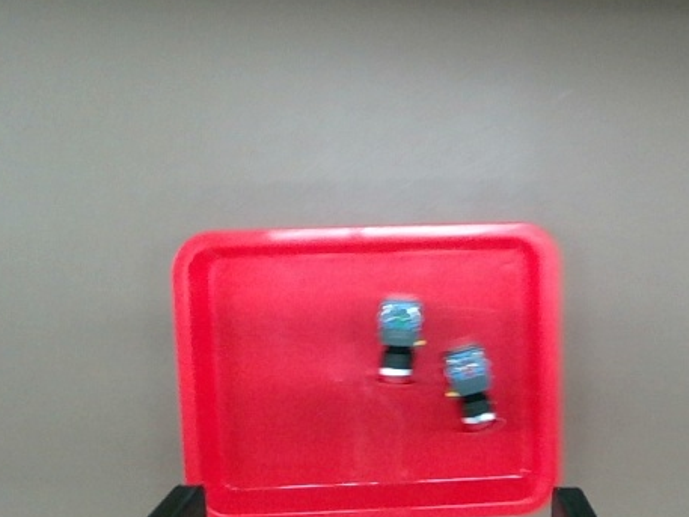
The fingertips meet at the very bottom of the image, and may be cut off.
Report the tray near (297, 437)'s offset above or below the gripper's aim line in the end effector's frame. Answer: 4.8 in down
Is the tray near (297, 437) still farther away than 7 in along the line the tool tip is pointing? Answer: yes
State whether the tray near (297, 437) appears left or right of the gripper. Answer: left
